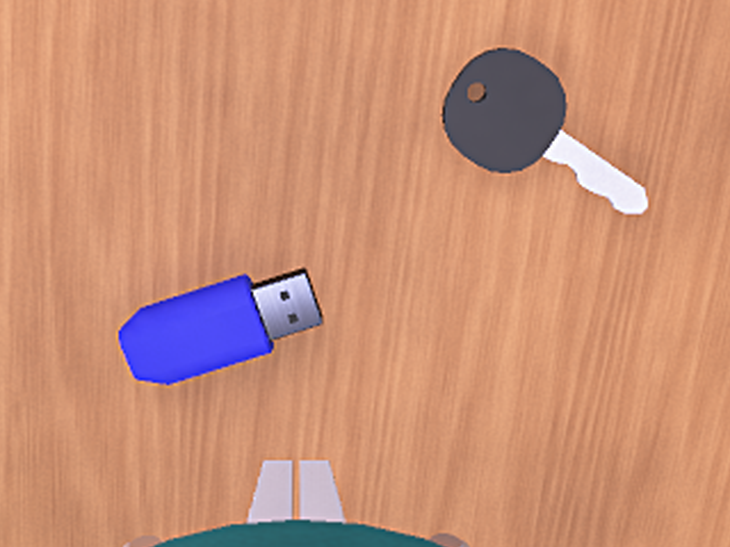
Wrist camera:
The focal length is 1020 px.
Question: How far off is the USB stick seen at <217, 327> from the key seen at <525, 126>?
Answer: about 7.5 cm

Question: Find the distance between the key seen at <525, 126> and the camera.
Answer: about 20.9 cm

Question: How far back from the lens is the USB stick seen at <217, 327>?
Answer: about 21.0 cm

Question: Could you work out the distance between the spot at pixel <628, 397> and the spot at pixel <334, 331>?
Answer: about 6.8 cm

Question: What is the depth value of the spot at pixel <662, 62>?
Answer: about 21.1 cm

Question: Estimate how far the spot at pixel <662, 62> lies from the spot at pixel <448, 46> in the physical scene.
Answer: about 4.4 cm

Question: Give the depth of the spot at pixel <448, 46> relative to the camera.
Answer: about 20.7 cm

